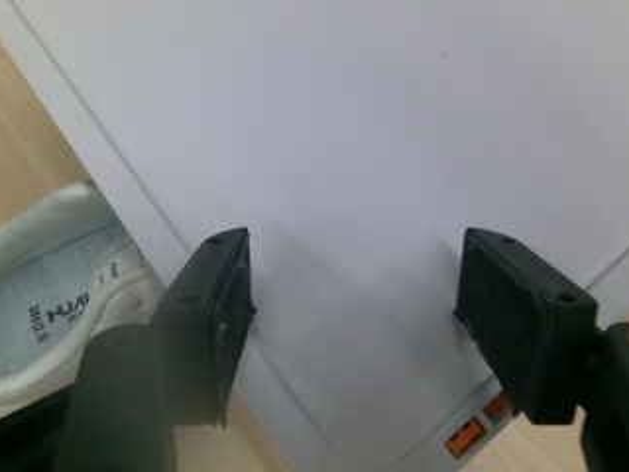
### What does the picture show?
An open black gripper is over a flat white surface, with a white shoe partly visible at the left.

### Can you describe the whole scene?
Two dark gripper fingers are spread apart over a large, smooth white panel that lies at an angle. A white shoe with printing on its insole is at the left, and light wood-look surface shows around the edges. Small orange patches are visible near the panel's lower right edge.

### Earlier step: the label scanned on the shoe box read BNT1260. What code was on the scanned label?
BNT1260

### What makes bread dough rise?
Yeast

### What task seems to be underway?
The gripper seems to be reaching toward a large white panel or box, perhaps to open or move it.

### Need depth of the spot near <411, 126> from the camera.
Depth: 16.5 centimetres.

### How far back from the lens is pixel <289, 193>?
Its depth is about 15.4 centimetres.

